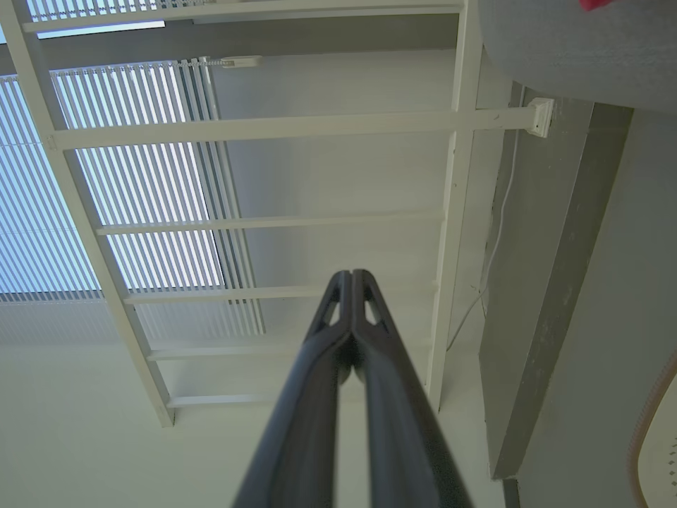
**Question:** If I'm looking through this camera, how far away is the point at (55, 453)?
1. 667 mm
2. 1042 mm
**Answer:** 2

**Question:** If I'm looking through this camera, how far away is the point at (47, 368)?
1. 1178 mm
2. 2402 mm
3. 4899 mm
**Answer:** 1

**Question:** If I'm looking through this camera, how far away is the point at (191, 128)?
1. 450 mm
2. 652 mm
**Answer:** 2

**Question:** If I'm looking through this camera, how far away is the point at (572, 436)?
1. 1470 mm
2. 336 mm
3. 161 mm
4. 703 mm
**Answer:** 4

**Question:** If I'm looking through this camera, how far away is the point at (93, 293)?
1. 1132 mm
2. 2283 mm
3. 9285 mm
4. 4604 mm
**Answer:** 1

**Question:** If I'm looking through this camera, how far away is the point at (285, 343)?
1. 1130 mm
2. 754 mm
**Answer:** 1

